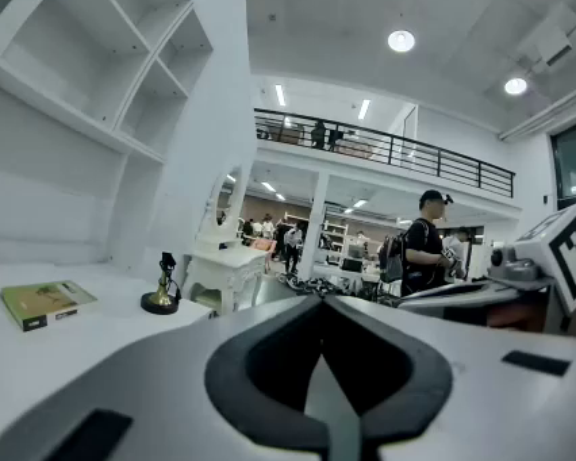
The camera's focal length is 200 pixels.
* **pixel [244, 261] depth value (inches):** 69.6
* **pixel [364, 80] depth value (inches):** 159.6
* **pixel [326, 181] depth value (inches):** 168.6
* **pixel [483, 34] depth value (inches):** 76.6
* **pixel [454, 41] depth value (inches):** 98.0
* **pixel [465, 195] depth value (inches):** 149.7
